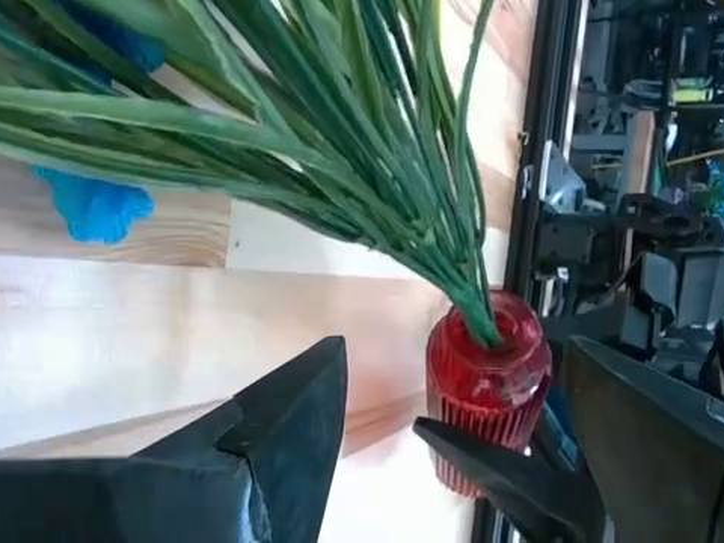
Distance from the end of the fingers to the red vase at <487, 385>, please. Measure in mm.
74mm.
